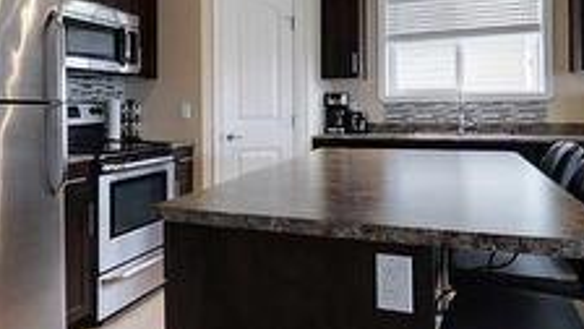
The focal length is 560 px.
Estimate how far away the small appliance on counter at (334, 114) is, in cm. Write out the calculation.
Opposite edges: (336, 91), (336, 132)
Real size ≈ 37.6 cm
Apparent size = 132 - 91 = 41 px
Depth = focal length * real size / apparent size = 560 * 37.6 / 41 = 513.6 cm
